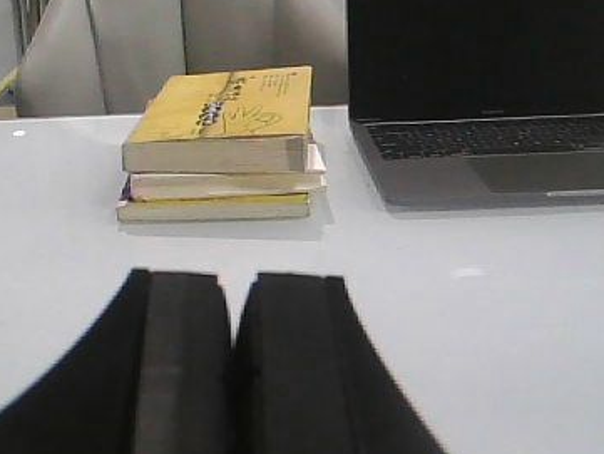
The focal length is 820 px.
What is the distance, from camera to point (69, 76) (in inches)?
42.49

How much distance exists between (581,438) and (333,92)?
2.527 ft

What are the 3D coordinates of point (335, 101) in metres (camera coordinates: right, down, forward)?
(0.047, -0.173, 1.131)

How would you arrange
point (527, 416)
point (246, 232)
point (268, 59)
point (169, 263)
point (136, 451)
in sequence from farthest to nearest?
point (268, 59) → point (246, 232) → point (169, 263) → point (527, 416) → point (136, 451)

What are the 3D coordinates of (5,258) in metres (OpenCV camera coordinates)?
(-0.217, 0.024, 0.594)

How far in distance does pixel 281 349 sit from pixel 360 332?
0.039ft

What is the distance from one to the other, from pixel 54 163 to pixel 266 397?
0.73m

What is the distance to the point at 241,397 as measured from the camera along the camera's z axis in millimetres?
95

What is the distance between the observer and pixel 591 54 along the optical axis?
0.85 m

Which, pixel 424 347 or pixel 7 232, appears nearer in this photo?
pixel 424 347

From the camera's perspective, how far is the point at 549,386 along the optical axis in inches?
18.02

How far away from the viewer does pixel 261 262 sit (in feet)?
1.92

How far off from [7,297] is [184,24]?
0.74 m

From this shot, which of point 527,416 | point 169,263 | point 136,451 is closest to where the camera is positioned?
point 136,451

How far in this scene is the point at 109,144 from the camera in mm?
823

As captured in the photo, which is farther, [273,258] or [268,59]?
[268,59]

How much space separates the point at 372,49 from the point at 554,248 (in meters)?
0.31

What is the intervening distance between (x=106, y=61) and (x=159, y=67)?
0.276 ft

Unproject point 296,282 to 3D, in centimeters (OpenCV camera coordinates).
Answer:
(-0.1, 0.8, 11.6)

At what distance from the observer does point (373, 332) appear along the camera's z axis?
1.652 ft

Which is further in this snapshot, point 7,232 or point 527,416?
point 7,232

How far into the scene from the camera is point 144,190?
64.3 centimetres

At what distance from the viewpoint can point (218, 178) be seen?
2.107ft
